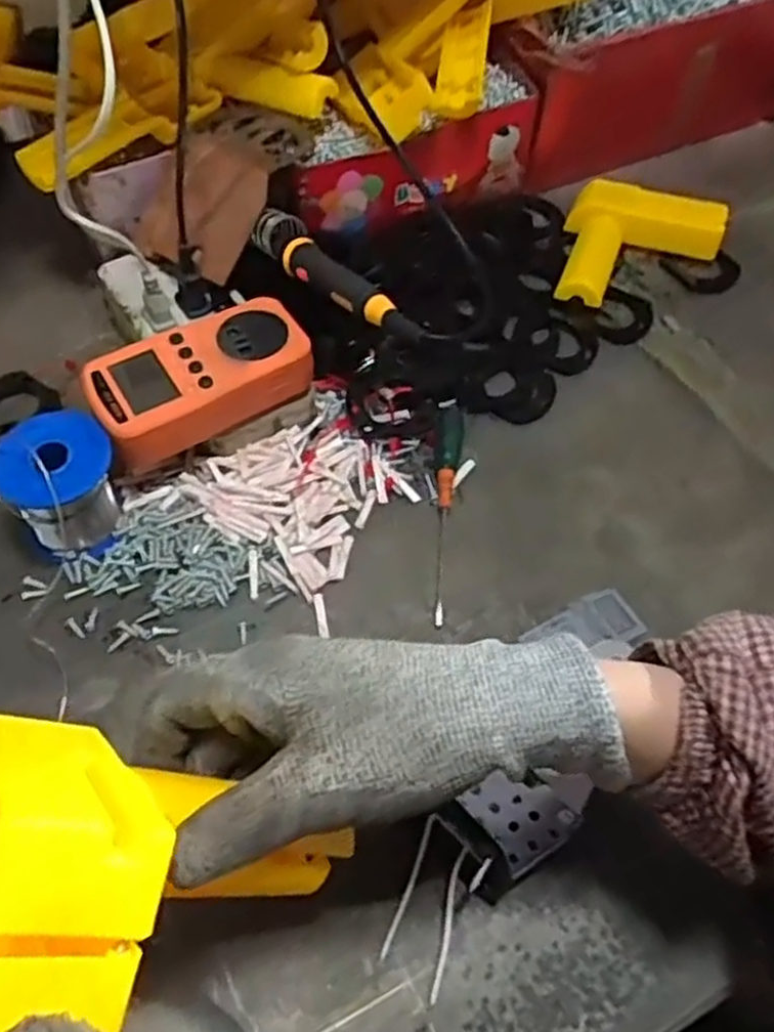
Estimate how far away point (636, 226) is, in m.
0.56
